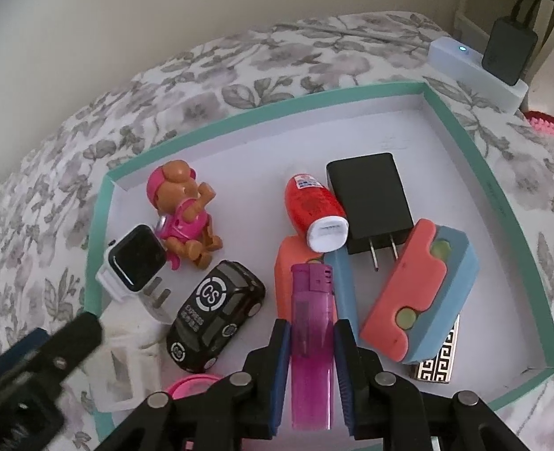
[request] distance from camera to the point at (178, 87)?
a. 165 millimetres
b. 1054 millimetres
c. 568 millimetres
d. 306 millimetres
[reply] d.
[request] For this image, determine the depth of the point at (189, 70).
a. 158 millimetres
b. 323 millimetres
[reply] b.
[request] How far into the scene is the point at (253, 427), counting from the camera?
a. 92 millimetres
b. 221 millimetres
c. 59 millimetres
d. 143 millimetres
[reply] c.
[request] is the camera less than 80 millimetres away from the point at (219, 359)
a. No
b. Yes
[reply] a.
